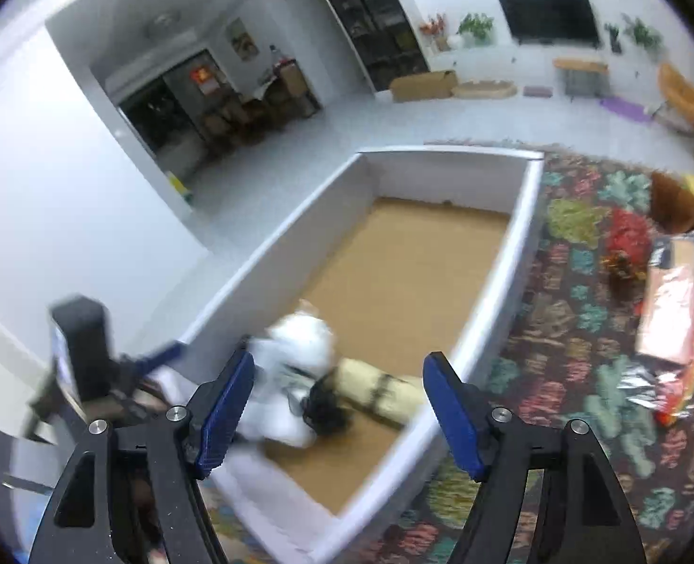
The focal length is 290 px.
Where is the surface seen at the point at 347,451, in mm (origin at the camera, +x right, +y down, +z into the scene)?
(2, 164, 249)

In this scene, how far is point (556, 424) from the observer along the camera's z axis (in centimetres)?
18.6

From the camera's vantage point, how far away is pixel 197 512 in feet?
0.134

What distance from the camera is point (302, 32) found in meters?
2.865

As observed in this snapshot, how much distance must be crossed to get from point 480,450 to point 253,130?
176.97 inches

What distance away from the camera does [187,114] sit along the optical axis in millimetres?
3816

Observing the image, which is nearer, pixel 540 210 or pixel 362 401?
pixel 362 401

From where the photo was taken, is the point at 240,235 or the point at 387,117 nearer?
the point at 240,235

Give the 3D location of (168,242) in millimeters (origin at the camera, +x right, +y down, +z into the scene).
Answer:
(-1170, -260, 1654)

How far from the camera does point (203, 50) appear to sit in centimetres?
335.5

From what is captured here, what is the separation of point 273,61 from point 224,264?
353.5 centimetres

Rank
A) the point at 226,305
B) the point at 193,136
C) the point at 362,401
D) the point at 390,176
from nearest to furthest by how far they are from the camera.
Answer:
the point at 362,401, the point at 226,305, the point at 390,176, the point at 193,136

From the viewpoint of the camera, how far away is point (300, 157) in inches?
94.20

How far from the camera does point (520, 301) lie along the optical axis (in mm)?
280

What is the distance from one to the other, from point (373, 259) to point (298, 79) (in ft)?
12.914

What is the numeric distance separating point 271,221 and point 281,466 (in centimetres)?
168.0

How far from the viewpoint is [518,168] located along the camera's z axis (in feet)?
0.976

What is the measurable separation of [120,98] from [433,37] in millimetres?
4227

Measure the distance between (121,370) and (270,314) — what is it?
246 millimetres

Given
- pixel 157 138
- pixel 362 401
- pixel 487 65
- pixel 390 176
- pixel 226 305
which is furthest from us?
pixel 157 138

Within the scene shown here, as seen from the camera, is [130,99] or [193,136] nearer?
[130,99]

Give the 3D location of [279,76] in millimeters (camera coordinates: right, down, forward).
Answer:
(-872, -2729, 3127)

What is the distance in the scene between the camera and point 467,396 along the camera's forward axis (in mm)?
82
